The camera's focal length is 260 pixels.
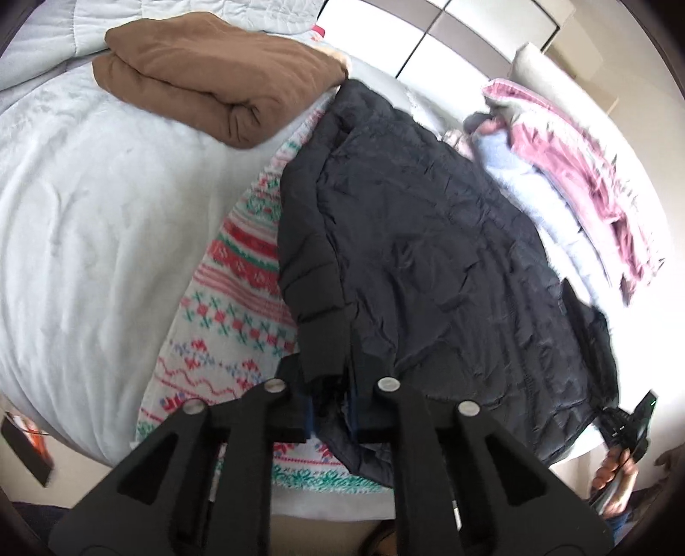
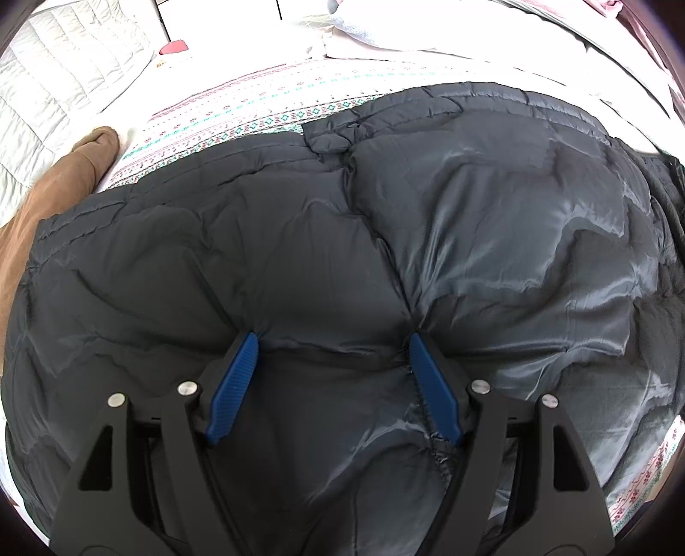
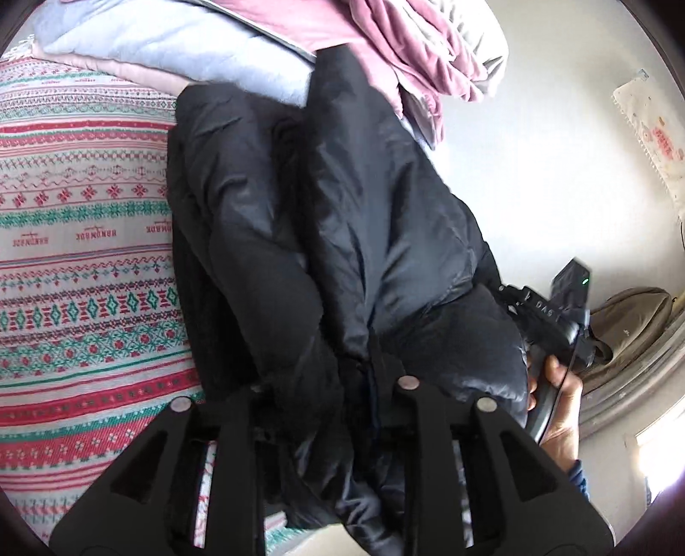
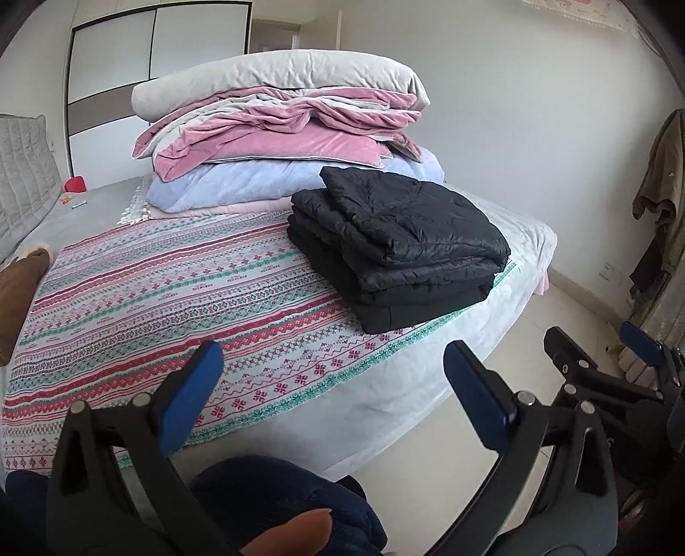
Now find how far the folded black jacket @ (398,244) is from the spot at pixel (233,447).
30.2cm
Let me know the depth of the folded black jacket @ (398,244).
31.0cm
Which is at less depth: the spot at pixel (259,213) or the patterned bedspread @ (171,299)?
the patterned bedspread @ (171,299)
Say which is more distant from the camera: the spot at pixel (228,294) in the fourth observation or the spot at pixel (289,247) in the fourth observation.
the spot at pixel (289,247) in the fourth observation
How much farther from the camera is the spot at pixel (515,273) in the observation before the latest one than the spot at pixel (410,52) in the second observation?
105.4cm
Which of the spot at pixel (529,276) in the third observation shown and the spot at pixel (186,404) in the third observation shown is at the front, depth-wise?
the spot at pixel (186,404) in the third observation shown
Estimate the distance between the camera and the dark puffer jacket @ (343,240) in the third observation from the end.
13.7cm
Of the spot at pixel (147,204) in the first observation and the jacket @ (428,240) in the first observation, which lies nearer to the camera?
the spot at pixel (147,204) in the first observation
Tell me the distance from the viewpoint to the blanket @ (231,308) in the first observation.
14.9cm
